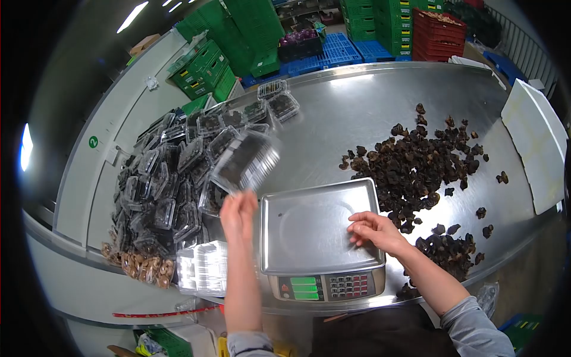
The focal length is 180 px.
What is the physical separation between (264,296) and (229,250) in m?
0.432

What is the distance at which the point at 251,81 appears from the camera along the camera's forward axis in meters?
2.665

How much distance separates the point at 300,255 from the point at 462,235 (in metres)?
0.566

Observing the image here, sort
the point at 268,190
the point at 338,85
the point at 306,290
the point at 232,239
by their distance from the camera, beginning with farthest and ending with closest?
the point at 338,85 > the point at 268,190 > the point at 306,290 > the point at 232,239

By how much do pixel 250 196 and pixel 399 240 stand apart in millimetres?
328

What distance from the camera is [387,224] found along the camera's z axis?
1.081 feet

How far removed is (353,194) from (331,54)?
277.5cm

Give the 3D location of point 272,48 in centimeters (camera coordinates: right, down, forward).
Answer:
(-44.4, -208.9, 231.8)

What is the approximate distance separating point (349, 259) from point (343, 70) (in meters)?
0.982

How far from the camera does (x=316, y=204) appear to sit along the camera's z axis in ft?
1.701

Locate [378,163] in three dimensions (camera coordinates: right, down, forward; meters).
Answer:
(0.262, -0.056, 0.581)

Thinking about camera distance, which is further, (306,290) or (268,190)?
(268,190)

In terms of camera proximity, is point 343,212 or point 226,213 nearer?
point 226,213

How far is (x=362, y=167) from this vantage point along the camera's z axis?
62.7 cm

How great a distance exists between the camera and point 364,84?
84.2 cm

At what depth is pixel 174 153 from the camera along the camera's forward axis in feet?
2.593

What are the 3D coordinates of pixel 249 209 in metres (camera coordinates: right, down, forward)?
(-0.119, 0.067, 0.411)

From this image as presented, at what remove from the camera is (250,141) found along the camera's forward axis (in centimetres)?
47.3

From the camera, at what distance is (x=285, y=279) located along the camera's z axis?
48.2 cm

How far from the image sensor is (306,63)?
2.374 metres

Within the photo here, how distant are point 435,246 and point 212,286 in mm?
730

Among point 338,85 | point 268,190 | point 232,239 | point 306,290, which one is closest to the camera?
point 232,239
